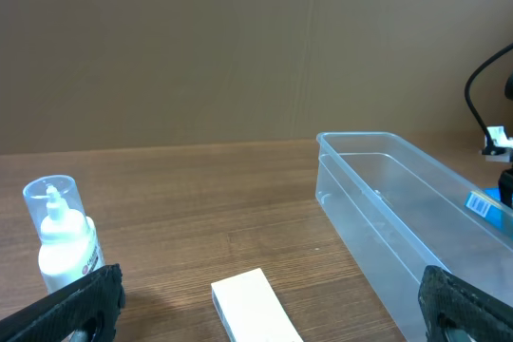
Prompt: If this photo were mirrored left to right, would the container at (391,196) end up on the right half?
Response: No.

Prompt: If you push the white bottle at (70,256) toward the centre of the photo, on which side of it are you, right or left?
Response: Left.

Prompt: Which side edge of the image, left or right, would the white bottle at (70,256) reach first if pushed sideways along the shortest route out?
Response: Left.

